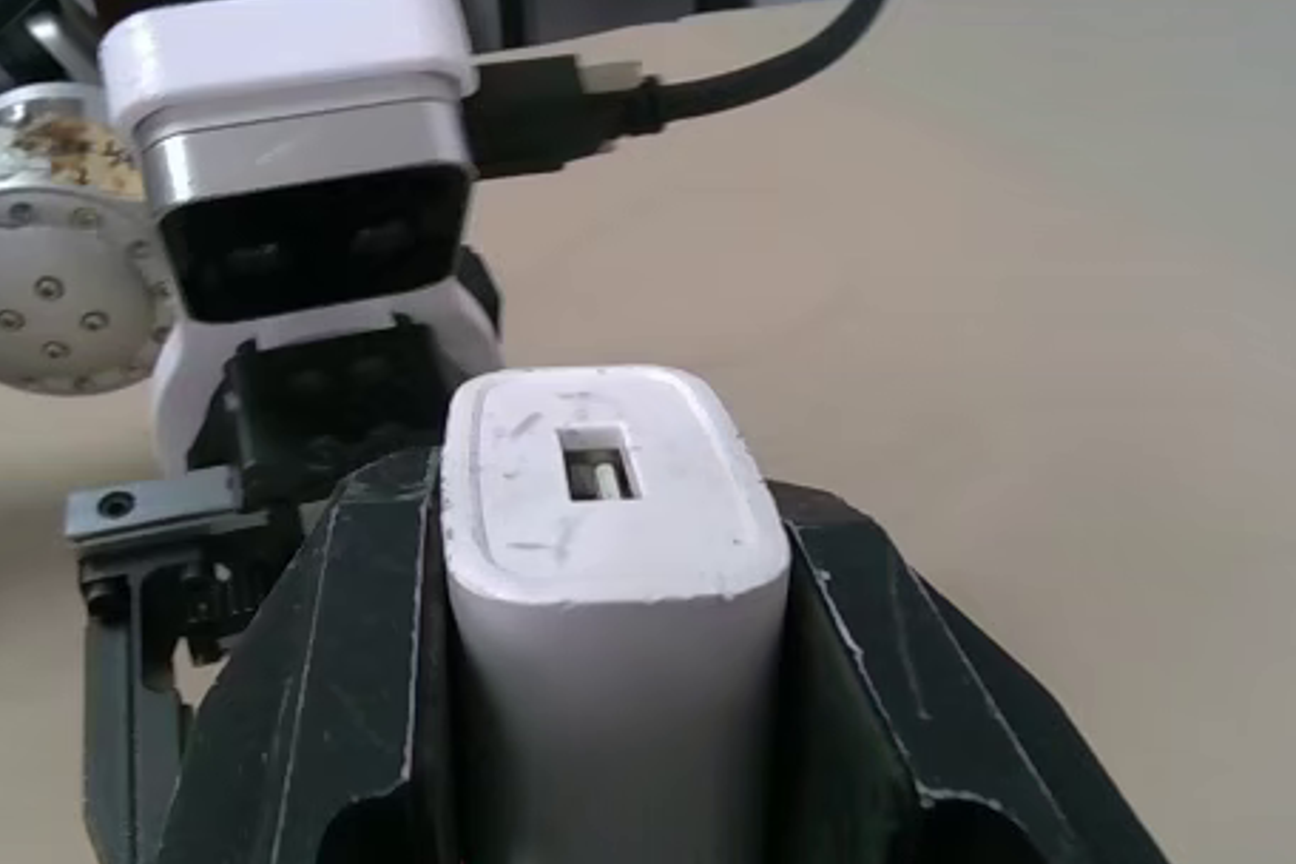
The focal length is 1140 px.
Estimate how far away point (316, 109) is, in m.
0.152
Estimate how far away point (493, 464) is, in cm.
8.0
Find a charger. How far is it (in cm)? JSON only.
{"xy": [615, 552], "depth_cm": 7.1}
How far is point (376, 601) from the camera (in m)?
0.070
